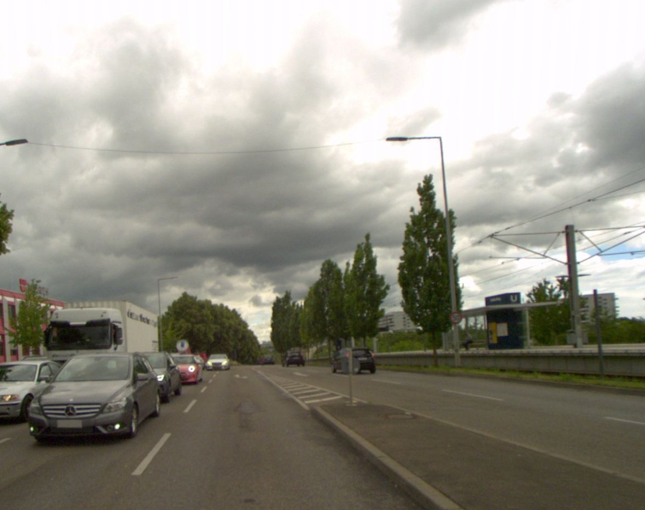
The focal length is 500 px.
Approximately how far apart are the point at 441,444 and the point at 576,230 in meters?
24.6

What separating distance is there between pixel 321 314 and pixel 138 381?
39.2 meters

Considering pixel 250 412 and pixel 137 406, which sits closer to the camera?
pixel 137 406

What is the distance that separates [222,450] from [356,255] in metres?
32.1

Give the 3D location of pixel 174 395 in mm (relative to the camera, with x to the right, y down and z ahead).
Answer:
(-5233, 4911, 16526)

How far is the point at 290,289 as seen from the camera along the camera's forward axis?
3041 inches

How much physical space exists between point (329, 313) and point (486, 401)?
34374mm

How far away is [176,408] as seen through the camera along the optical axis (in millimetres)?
12838

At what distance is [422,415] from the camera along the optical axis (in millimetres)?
11383

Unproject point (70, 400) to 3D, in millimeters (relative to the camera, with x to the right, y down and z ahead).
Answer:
(-4168, 2338, 7417)

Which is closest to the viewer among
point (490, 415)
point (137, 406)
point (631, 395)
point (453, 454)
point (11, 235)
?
point (453, 454)

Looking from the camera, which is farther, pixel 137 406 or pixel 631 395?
pixel 631 395

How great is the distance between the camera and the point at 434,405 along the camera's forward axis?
12.9 metres

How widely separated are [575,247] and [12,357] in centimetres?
4293

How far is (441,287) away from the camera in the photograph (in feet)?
88.8

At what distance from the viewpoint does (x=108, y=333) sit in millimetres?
17916

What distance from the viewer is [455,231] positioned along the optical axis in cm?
2838

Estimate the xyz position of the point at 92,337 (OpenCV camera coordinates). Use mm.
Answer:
(-9196, 3173, 18418)

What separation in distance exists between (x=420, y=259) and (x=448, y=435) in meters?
19.6

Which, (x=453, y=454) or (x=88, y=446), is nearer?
(x=453, y=454)

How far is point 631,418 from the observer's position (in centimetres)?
1083

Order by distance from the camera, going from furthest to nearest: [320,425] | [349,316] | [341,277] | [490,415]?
[341,277], [349,316], [490,415], [320,425]

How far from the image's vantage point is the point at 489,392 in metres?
15.9
